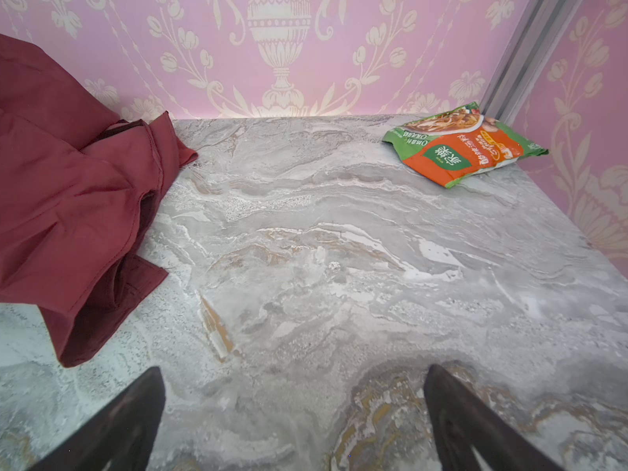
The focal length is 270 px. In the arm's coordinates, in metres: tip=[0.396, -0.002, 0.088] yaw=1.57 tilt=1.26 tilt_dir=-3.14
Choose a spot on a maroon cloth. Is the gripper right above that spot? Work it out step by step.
Maroon cloth: at (35, 205)
Spot straight below the gripper: (292, 429)
Offset right in the picture: about -0.191 m
Offset up in the picture: about 0.123 m
Picture right, in the arm's axes = (cos(yaw), sin(yaw)) = (cos(1.57), sin(1.57)) = (0.001, 1.000)
Picture up, in the arm's axes = (-sin(yaw), cos(yaw)) = (-1.000, 0.001)
Move = offset right * picture right + offset up * picture up = -0.191 * (0.001, 1.000) + 0.123 * (-1.000, 0.001) = (-0.123, -0.191) m
New position = tip + move = (0.396, -0.002) + (-0.123, -0.191) = (0.273, -0.193) m
Length of the move = sqrt((-0.123)^2 + (-0.191)^2) = 0.227 m
Lined up (within 0.02 m)? 0.227 >= 0.02, so no
